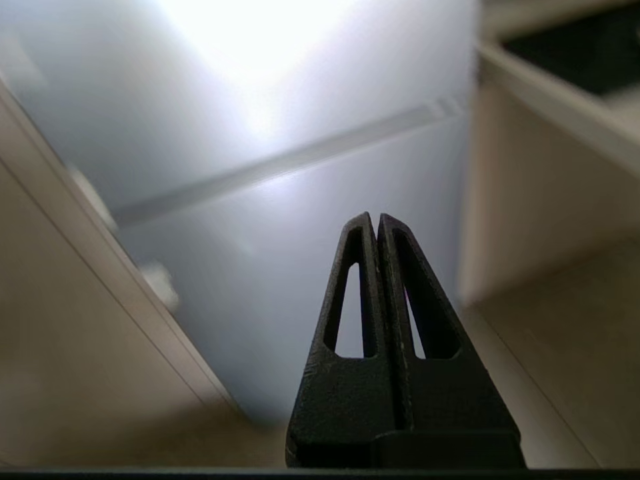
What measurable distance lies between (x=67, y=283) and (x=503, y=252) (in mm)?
1027

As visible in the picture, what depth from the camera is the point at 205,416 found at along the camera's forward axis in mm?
1222

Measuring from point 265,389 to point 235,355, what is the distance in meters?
0.181

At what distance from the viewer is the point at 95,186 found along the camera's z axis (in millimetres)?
615

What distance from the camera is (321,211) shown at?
30.16 inches

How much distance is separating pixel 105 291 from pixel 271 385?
1.484 ft

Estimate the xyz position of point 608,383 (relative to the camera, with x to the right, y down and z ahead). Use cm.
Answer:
(76.3, 38.0, 111.0)

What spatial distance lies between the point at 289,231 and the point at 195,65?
319mm

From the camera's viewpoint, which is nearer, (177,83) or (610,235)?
(177,83)

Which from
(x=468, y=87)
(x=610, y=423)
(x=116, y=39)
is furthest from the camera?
(x=610, y=423)

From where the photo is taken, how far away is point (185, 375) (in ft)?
3.538

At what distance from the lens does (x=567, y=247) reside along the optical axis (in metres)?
1.258

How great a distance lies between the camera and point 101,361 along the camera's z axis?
0.959m

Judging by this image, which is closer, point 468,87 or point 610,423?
point 468,87

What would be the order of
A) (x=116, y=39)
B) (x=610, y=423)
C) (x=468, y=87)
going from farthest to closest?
(x=610, y=423) > (x=468, y=87) > (x=116, y=39)

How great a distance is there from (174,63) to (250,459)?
986mm

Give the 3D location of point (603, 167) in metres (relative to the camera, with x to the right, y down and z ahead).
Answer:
(0.717, -0.186, 1.063)

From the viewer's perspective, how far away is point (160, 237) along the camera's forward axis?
2.298ft

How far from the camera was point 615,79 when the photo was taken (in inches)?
22.66

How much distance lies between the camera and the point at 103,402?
105.5cm

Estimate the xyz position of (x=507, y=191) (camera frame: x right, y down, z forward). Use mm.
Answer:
(445, -117, 1011)

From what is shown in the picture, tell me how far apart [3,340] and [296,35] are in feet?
2.555
